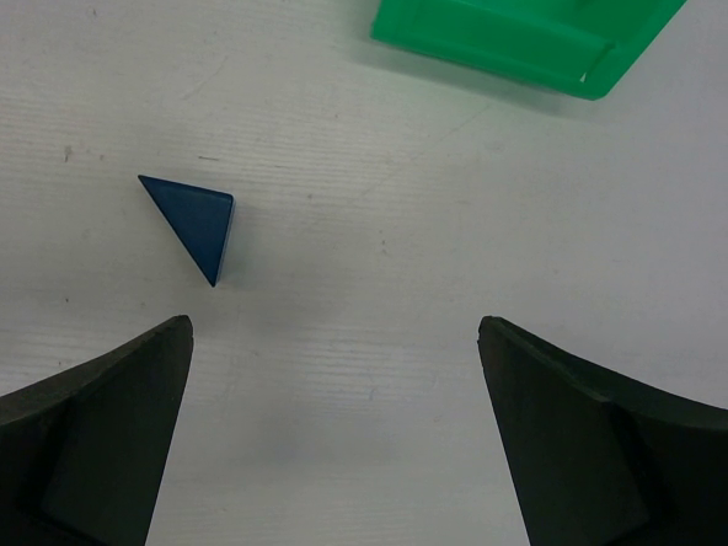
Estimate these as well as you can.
By how much should the gripper move forward to bring its tips level with the dark blue block?
(A) 6.0 centimeters
(B) 9.5 centimeters
A
What left-right shift would put the TCP in line with the dark blue block?
(A) right: 5.8 centimeters
(B) left: 5.8 centimeters
B
